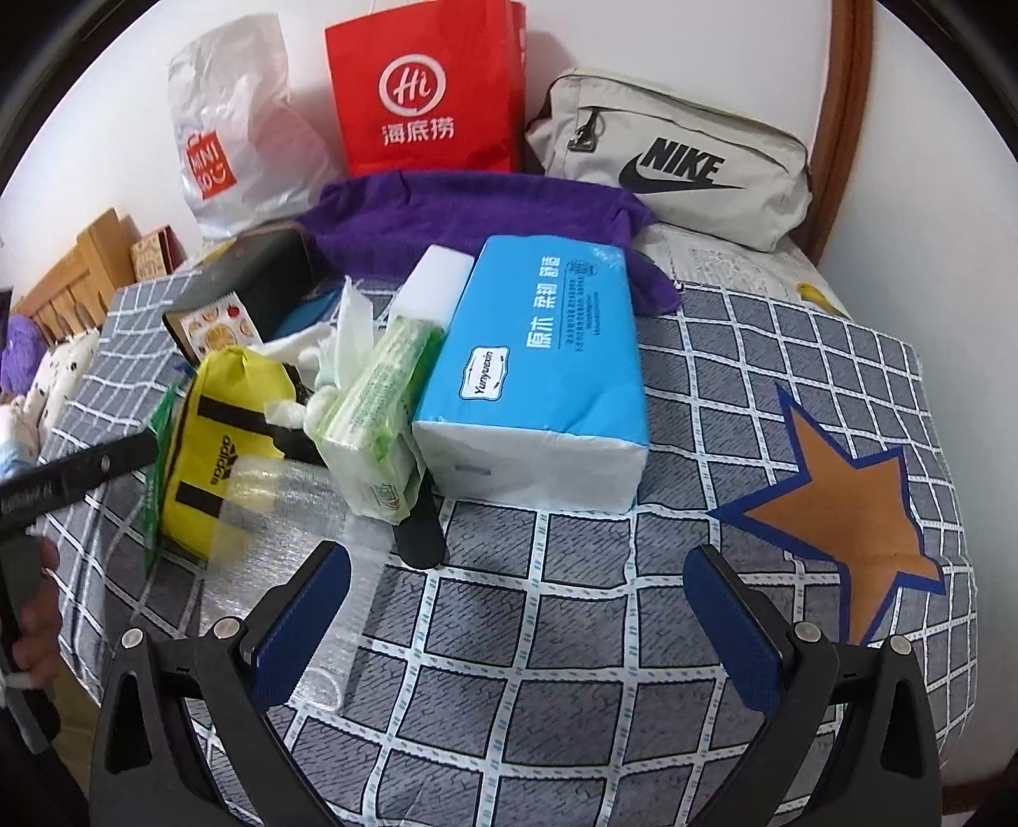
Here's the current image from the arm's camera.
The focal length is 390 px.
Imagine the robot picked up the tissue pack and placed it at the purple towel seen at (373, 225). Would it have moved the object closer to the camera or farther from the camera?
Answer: farther
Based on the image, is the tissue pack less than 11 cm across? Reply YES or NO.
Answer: YES
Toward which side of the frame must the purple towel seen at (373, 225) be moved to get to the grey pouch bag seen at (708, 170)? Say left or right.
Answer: right
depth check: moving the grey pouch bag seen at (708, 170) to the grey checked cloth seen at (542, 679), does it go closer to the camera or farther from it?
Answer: closer
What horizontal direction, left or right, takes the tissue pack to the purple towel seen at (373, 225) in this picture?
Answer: left
